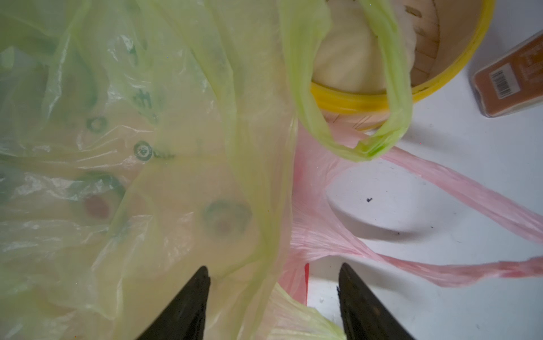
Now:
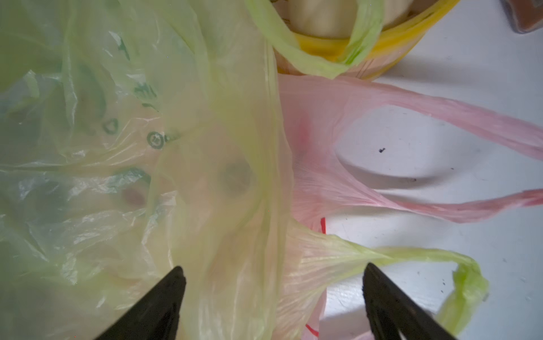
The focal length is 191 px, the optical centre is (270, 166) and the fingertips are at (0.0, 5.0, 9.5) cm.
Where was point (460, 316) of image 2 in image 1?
out of view
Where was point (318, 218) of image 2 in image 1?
[302, 263]
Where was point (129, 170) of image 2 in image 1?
[101, 178]
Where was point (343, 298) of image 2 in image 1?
out of view
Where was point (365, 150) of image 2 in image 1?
[354, 197]
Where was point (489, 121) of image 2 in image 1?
[474, 192]
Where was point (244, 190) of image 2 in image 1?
[235, 234]
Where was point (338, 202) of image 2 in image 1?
[324, 249]
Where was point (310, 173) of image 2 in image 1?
[299, 214]
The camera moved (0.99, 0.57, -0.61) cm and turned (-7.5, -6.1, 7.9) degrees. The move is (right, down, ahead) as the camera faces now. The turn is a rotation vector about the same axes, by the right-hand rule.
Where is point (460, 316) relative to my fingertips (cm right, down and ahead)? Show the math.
Match in image 1: out of view, so can't triangulate
Depth ≈ 12.3 cm
Right of the camera ≈ 12.3 cm
Down from the camera ≈ 9.1 cm
Offset = (right, down, depth) - fingertips = (12.3, 9.1, 12.3) - (0.0, 5.0, 9.5) = (12.3, 4.1, 2.8) cm
Between the fingers? no
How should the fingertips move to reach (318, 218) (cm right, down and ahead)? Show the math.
Match in image 1: (302, 263)
Lens distortion: small
Without the rotation = (302, 263) rotated by (7.5, 6.1, -7.9) degrees = (332, 229)
Parallax in x = 332 - 318 = 14 px
Pixels from centre = 332 - 270 = 62 px
Depth = (focal length × move right - pixels from centre × move ahead) / parallax = (191 × 0.99 - 62 × (-0.61)) / 14 = (189.09 - (-37.82)) / 14 = 226.91 / 14 = 16.2 cm
Right of the camera ≈ 4.1 cm
Down from the camera ≈ 4.2 cm
Offset = (right, down, depth) - fingertips = (4.1, 4.2, 16.2) - (0.0, 5.0, 9.5) = (4.1, -0.8, 6.7) cm
Between the fingers? no
